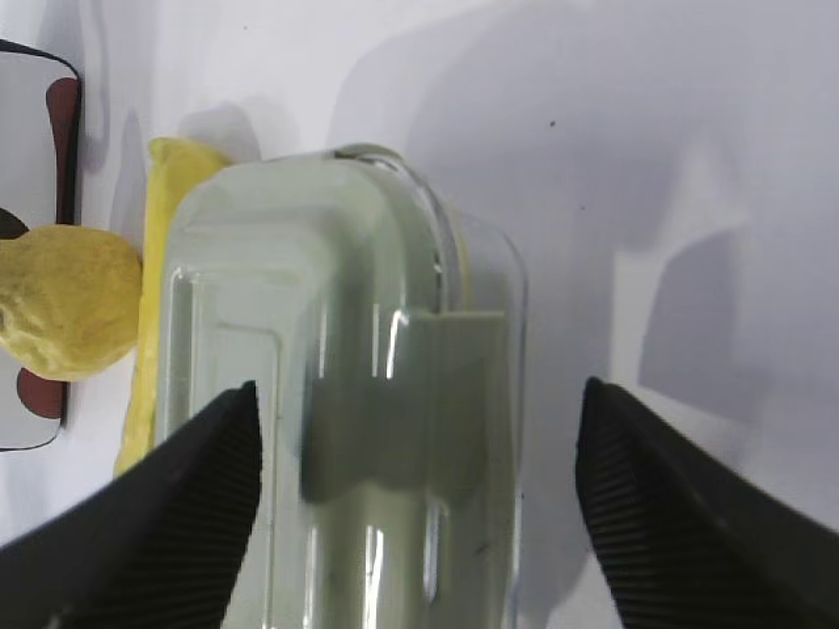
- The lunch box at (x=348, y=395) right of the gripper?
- nope
